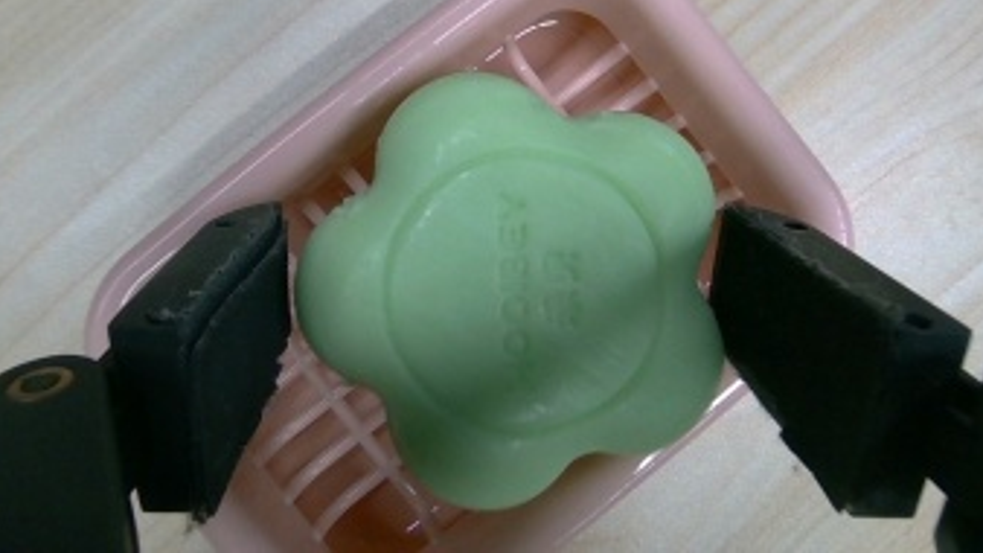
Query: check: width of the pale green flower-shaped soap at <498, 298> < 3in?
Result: Yes.
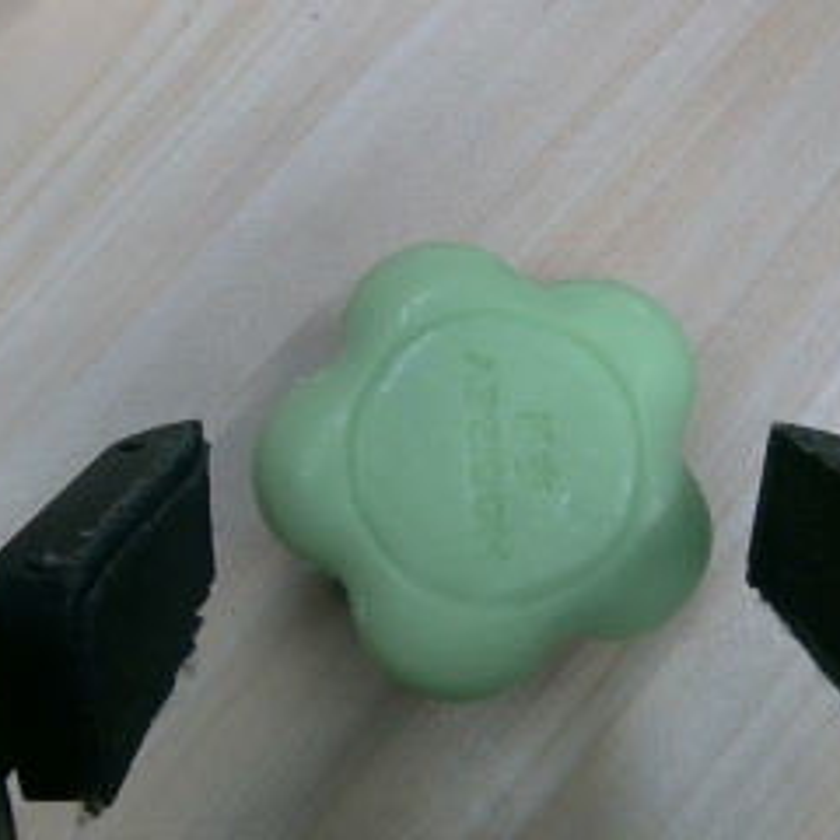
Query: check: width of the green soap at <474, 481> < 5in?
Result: Yes.
